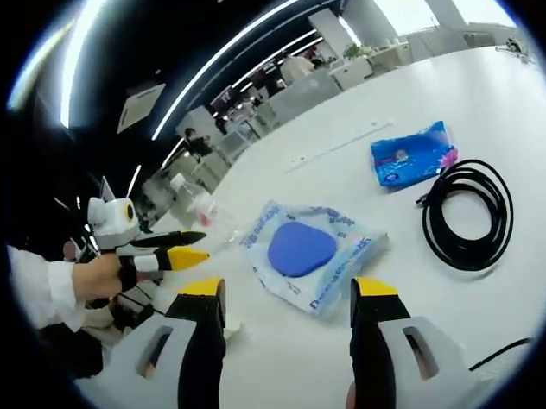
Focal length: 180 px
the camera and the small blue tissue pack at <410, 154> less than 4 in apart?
nope
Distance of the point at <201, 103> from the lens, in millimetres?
4589 mm
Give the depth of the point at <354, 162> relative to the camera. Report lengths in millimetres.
289 mm
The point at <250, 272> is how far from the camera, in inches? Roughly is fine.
10 in
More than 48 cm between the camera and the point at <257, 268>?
nope
